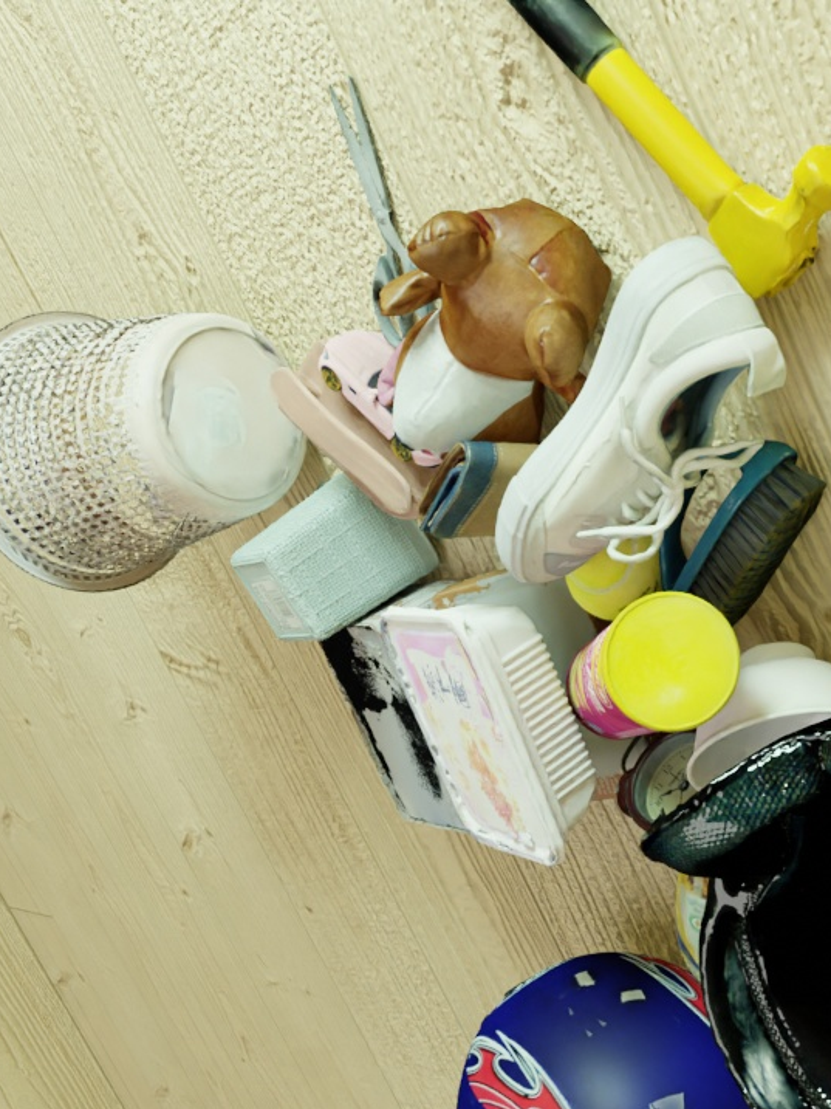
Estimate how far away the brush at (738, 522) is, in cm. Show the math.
Edge pixels: (789, 446), (692, 594)
True size across the view ≈ 9.8 cm
Size in pixels = √((789 − 692)² + (594 − 446)²) = 177 px
Focal length ≈ 1420 px
Distance from the camera = focal length × true size ÷ size in pixels = 1420 × 9.8 ÷ 177 = 78.6 cm
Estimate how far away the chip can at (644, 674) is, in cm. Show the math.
Edge pixels: (571, 666), (740, 666)
True size across the view ≈ 9.8 cm
Size in pixels = 740 − 571 = 169 px
Distance from the camera = focal length × true size ÷ size in pixels = 1420 × 9.8 ÷ 169 = 82.3 cm
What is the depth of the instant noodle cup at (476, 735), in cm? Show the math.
Edge pixels: (451, 607), (554, 865)
True size across the view ≈ 17.9 cm
Size in pixels = √((554 − 451)² + (865 − 607)²) = 278 px
Distance from the camera = focal length × true size ÷ size in pixels = 1420 × 17.9 ÷ 278 = 91.4 cm
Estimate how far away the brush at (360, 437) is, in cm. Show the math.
Edge pixels: (280, 369), (420, 516)
True size across the view ≈ 14.0 cm
Size in pixels = √((420 − 280)² + (516 − 369)²) = 203 px
Distance from the camera = focal length × true size ÷ size in pixels = 1420 × 14.0 ÷ 203 = 97.9 cm
